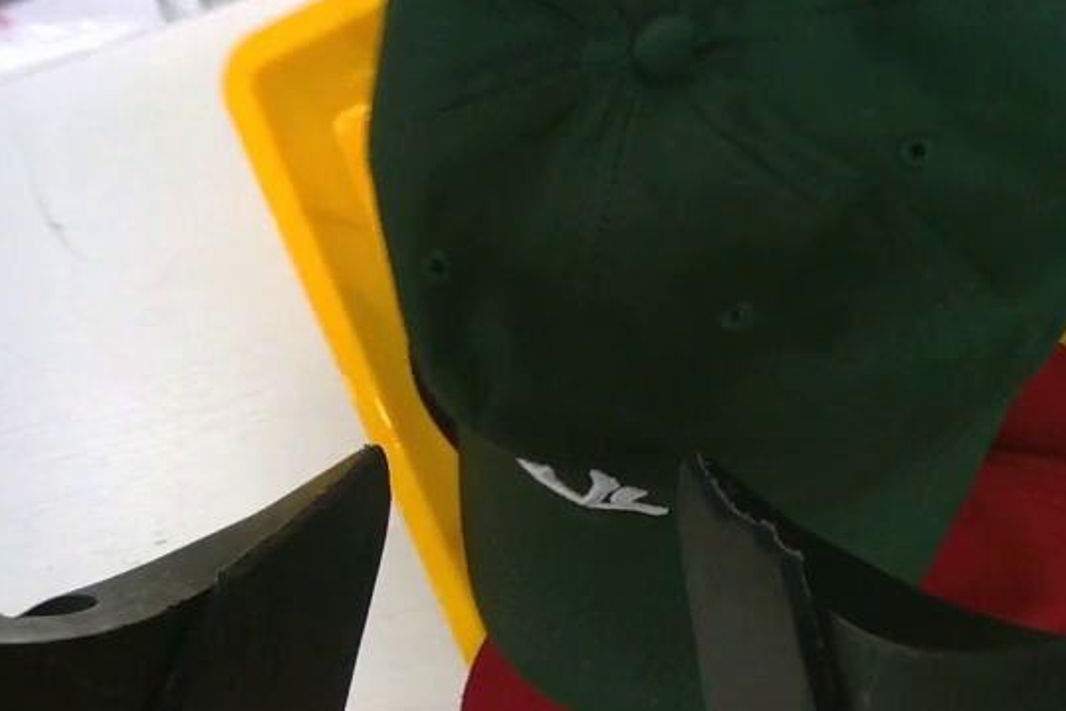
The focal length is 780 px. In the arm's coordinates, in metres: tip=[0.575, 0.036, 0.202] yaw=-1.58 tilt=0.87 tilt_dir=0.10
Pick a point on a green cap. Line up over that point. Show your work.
Green cap: pixel (757, 185)
Going straight down, the gripper lands at: (547, 458)
Offset right in the picture: about 0.041 m
Offset up in the picture: about 0.055 m
Picture right, in the arm's axes = (cos(yaw), sin(yaw)) = (cos(-1.58), sin(-1.58)) = (-0.009, -1.000)
Picture up, in the arm's axes = (-sin(yaw), cos(yaw)) = (1.000, -0.009)
Move = offset right * picture right + offset up * picture up = 0.041 * (-0.009, -1.000) + 0.055 * (1.000, -0.009) = (0.055, -0.041) m
Target = tip + move = (0.575, 0.036) + (0.055, -0.041) = (0.630, -0.005) m
Distance to move = sqrt(0.055^2 + (-0.041)^2) = 0.069 m
Lined up already (within 0.02 m)? 0.069 >= 0.02, so no
